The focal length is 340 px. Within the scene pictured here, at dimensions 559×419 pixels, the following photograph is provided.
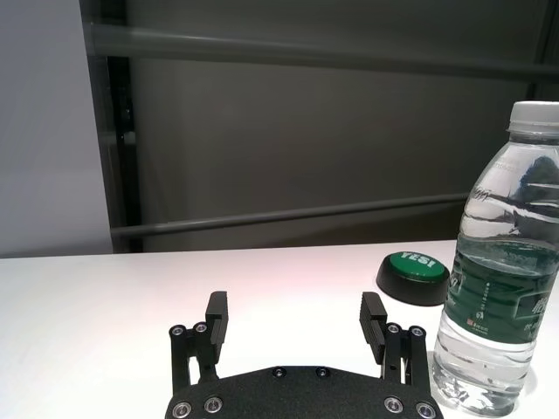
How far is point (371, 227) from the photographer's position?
1.06m

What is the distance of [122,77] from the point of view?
0.74m

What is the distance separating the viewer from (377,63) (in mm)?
827

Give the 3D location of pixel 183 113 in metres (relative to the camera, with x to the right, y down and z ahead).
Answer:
(-0.216, -0.221, 0.794)

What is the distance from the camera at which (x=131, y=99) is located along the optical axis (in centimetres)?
75.8

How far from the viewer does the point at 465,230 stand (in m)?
0.24

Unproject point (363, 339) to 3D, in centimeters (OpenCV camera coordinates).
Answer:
(8.5, 12.7, 33.1)

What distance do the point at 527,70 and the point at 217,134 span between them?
0.96 m

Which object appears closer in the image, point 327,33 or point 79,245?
point 79,245

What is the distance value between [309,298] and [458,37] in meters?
0.90

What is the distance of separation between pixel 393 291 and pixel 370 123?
0.65 meters

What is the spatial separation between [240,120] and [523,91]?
36.09 inches

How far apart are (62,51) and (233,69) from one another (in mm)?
444

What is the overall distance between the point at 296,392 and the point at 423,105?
3.388ft

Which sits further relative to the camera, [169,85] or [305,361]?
[169,85]

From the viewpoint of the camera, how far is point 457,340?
0.831 feet

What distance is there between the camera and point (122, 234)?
0.71 metres

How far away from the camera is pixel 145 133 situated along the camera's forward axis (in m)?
0.79

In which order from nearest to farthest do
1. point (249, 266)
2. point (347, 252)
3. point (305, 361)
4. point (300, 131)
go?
point (305, 361) → point (249, 266) → point (347, 252) → point (300, 131)

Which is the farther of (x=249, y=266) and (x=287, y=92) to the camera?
(x=287, y=92)

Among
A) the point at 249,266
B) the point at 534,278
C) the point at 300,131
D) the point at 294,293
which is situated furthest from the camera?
the point at 300,131

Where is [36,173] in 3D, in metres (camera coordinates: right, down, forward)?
(-0.307, -0.046, 0.433)

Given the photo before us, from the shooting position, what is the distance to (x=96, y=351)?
30.2 centimetres
